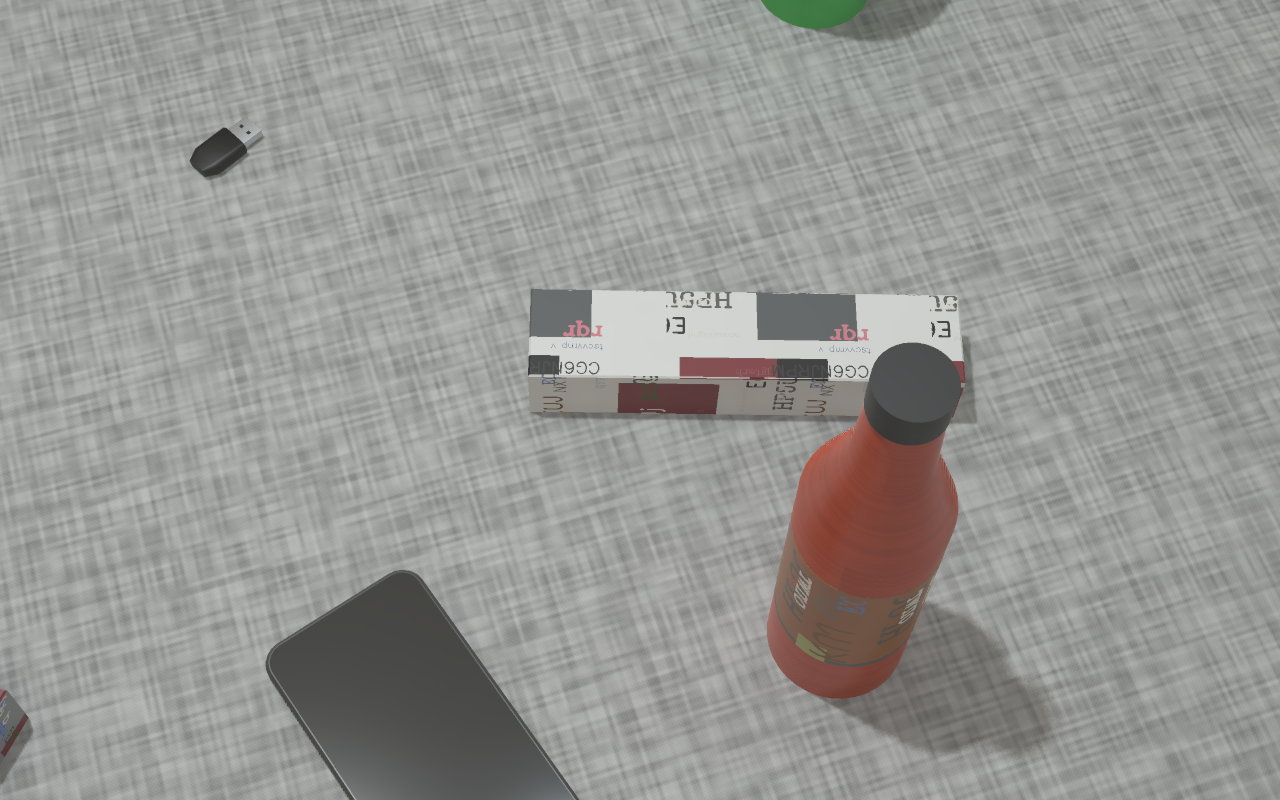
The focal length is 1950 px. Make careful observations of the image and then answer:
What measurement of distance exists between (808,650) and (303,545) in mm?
229

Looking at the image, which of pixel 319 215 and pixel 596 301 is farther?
pixel 319 215

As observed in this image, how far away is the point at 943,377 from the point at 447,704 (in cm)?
28.6

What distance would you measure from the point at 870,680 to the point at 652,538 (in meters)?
0.117

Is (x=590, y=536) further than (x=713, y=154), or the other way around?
(x=713, y=154)

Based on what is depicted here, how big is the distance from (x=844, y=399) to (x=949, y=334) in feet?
0.181

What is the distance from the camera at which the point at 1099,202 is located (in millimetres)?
955

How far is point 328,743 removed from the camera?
2.659 feet

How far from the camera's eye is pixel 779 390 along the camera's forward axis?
2.867 feet

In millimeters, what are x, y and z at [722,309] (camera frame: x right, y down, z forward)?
(37, -41, 880)

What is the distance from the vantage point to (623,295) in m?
0.882

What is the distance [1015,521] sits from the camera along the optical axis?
0.874 metres

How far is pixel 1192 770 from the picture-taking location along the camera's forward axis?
0.823 metres

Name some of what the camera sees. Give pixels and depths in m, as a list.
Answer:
- plug (225, 147): 0.947 m

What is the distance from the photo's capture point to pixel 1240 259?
942 millimetres

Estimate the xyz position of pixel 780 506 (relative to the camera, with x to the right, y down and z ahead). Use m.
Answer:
(0.063, 0.048, 0.875)

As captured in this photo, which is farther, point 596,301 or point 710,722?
point 596,301

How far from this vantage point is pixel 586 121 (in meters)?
0.969
